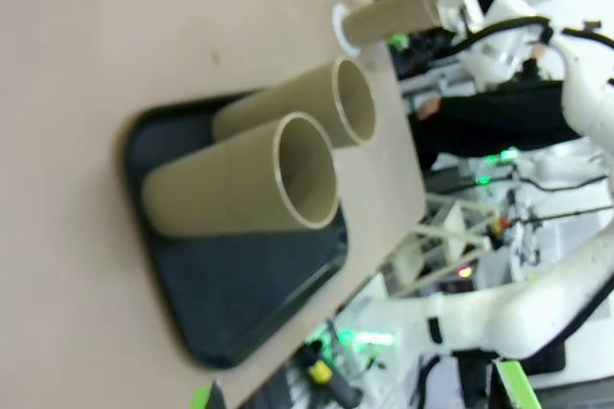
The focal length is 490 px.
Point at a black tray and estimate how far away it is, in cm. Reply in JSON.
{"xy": [233, 288], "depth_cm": 49.9}
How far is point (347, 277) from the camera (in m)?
0.707
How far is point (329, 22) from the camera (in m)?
0.792
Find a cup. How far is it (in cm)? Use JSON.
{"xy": [269, 178], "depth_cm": 32.7}
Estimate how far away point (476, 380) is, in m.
2.584
